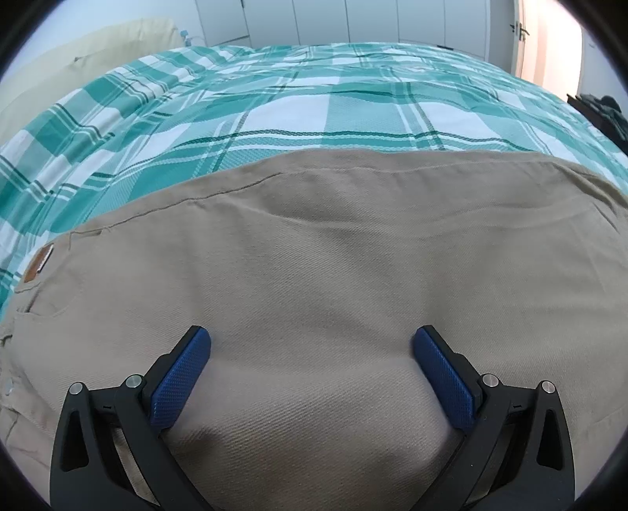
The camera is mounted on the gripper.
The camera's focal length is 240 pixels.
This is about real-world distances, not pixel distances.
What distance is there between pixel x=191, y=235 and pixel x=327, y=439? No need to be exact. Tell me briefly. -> approx 13 centimetres
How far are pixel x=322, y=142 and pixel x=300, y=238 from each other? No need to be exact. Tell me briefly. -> Just about 10 centimetres.
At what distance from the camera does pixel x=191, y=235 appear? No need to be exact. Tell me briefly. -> Maybe 13 centimetres.
